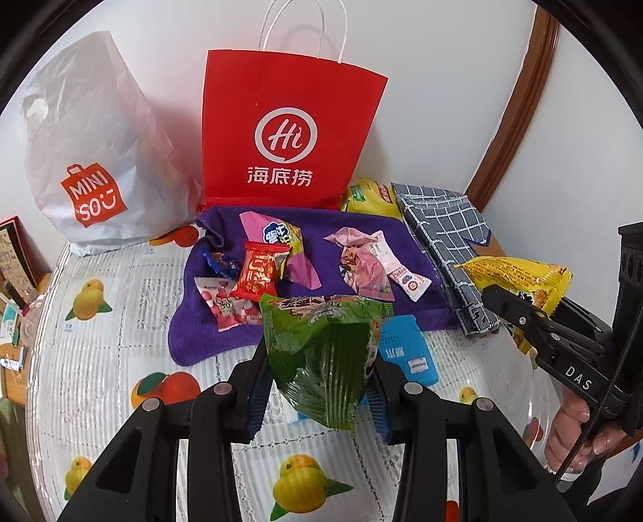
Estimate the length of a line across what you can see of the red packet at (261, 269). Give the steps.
Actual span ≈ 6.7 cm
Edges: (253, 301), (268, 244)
Apparent span = √((268 - 253)² + (301 - 244)²) = 59 px
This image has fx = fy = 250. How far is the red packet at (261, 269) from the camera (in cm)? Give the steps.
Depth = focal length · actual span / apparent span = 250 · 6.7 / 59 = 28.4 cm
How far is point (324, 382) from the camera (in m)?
0.078
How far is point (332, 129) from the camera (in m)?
0.292
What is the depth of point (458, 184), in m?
0.591
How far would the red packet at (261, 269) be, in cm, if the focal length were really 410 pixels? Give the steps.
Depth = focal length · actual span / apparent span = 410 · 6.7 / 59 = 46.6 cm
